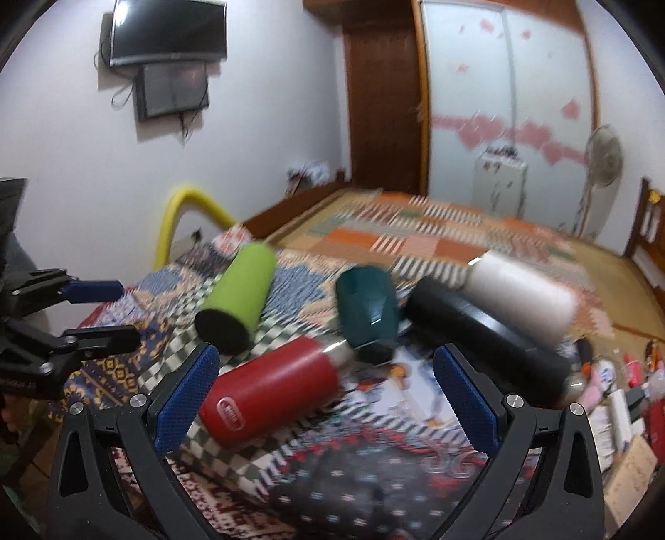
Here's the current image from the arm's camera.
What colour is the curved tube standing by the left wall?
Yellow
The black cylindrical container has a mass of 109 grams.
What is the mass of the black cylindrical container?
The black cylindrical container has a mass of 109 grams.
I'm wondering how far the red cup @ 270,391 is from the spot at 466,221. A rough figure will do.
~1145 mm
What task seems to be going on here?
A gripper seems to be reaching for one of the bottles or tumblers lying on the patterned cloth.
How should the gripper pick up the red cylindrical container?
Grip it gently around its middle.
